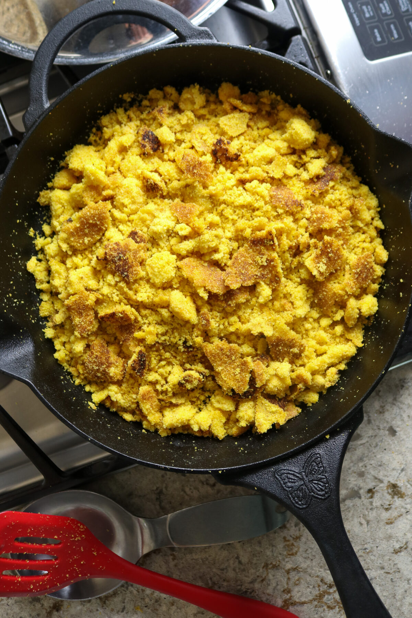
The physical width of the butterfly emblem on handle comes out to 1.3 inches.
The distance from the metal spoon near (158, 528) to the butterfly emblem on handle near (306, 481) is 6.3 inches.
Out of the metal spoon and the butterfly emblem on handle, the one further from the camera is the metal spoon.
Judging from the image, the metal spoon is about 8.9 inches long.
